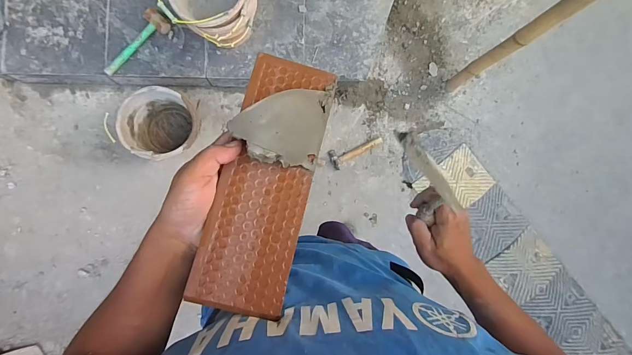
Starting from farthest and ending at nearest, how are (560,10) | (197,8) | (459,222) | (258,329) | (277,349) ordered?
(197,8)
(560,10)
(459,222)
(258,329)
(277,349)

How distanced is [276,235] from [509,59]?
71.90 inches

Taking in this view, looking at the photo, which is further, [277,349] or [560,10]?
[560,10]

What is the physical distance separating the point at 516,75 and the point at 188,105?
1582 millimetres

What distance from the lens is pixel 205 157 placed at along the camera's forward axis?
0.293m

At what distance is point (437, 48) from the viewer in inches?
63.42

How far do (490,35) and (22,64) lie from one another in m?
2.132

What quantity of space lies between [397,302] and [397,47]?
1.517 metres

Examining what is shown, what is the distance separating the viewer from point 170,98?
4.193ft

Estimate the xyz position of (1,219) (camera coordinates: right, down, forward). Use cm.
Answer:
(-136.8, 18.4, 141.7)

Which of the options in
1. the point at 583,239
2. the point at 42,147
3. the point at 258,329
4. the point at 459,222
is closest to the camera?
the point at 258,329

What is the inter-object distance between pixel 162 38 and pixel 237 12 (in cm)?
44.5

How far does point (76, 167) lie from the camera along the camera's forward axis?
1411 mm

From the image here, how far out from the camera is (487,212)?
152.7cm

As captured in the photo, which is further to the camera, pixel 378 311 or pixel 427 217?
pixel 427 217

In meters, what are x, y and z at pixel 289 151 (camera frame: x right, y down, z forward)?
(-0.025, -0.025, 0.313)

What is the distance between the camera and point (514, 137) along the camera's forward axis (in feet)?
5.247

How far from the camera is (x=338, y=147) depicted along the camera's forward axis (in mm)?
1511

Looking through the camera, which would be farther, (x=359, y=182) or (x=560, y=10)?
(x=359, y=182)

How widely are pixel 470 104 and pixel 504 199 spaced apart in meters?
0.492

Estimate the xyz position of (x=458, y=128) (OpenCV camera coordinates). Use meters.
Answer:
(0.691, -0.240, 1.580)

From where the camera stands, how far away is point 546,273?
1.508 m

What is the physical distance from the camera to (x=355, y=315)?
292 millimetres
